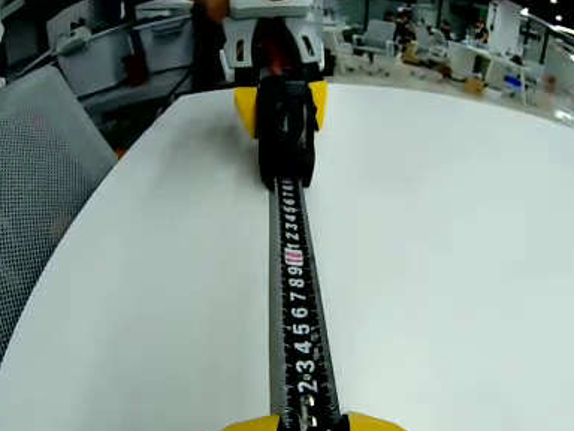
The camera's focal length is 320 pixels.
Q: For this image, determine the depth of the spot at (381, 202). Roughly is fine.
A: 258 millimetres
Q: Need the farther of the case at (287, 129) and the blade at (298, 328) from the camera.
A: the case
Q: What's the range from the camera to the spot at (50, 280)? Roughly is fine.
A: 196 millimetres
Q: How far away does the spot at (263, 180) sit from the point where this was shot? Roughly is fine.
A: 284 millimetres
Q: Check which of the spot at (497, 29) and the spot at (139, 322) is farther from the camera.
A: the spot at (497, 29)
